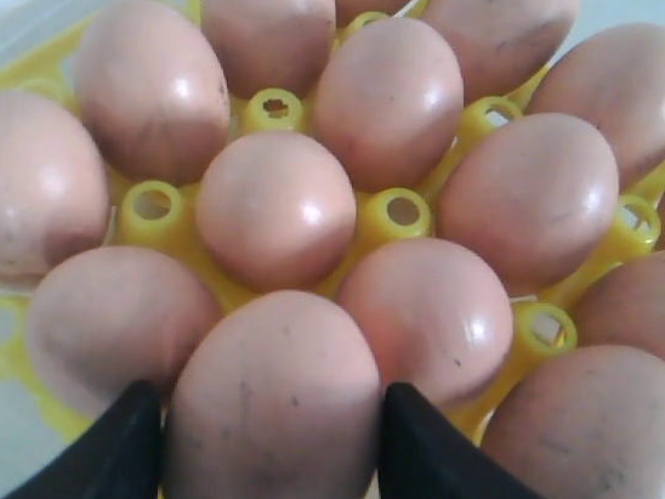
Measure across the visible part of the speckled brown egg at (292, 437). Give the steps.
Actual span ~ 3.7 cm
Endpoints: (168, 429), (376, 444)
Span in pixels = sqrt((376 - 168)**2 + (444 - 429)**2) = 209 px
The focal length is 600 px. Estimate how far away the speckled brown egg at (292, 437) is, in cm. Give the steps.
Distance = focal length * actual span / span in pixels = 600 * 3.7 / 209 = 10.6 cm
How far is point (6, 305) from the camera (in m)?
0.151
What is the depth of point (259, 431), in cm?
9.9
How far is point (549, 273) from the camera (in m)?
0.158
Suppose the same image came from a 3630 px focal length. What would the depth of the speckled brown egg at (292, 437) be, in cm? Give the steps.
Distance = focal length * actual span / span in pixels = 3630 * 3.7 / 209 = 64.3 cm
